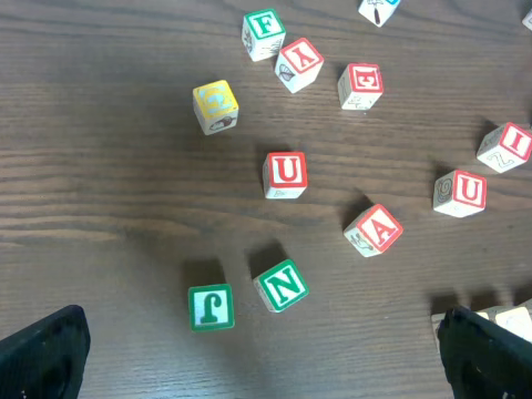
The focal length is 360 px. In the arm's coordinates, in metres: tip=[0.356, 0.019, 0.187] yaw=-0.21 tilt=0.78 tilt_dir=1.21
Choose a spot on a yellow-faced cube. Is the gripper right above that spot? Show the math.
Yellow-faced cube: pixel (215, 100)
Where the gripper would land: (223, 321)
Offset right in the picture ≈ -0.013 m
Offset up in the picture ≈ 0.172 m
Picture right, in the arm's axes = (cos(yaw), sin(yaw)) = (cos(-0.21), sin(-0.21)) = (0.978, -0.208)
Picture up, in the arm's axes = (-sin(yaw), cos(yaw)) = (0.208, 0.978)
Move = offset right × picture right + offset up × picture up = -0.013 × (0.978, -0.208) + 0.172 × (0.208, 0.978) = (0.023, 0.171) m
Goal = tip + move = (0.356, 0.019) + (0.023, 0.171) = (0.379, 0.190) m
Distance to move = √(0.023² + 0.171²) = 0.173 m
Lined up (within 0.02 m)? 0.173 ≥ 0.02, so no
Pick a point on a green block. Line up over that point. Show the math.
Green block: pixel (210, 297)
Where the gripper would land: (223, 321)
Offset right in the picture ≈ -0.010 m
Offset up in the picture ≈ 0.016 m
Picture right, in the arm's axes = (cos(yaw), sin(yaw)) = (cos(-0.21), sin(-0.21)) = (0.978, -0.208)
Picture up, in the arm's axes = (-sin(yaw), cos(yaw)) = (0.208, 0.978)
Move = offset right × picture right + offset up × picture up = -0.010 × (0.978, -0.208) + 0.016 × (0.208, 0.978) = (-0.006, 0.018) m
Goal = tip + move = (0.356, 0.019) + (-0.006, 0.018) = (0.350, 0.037) m
Distance to move = √((-0.006)² + 0.018²) = 0.019 m
Lined up already (within 0.02 m)? 0.019 < 0.02, so yes
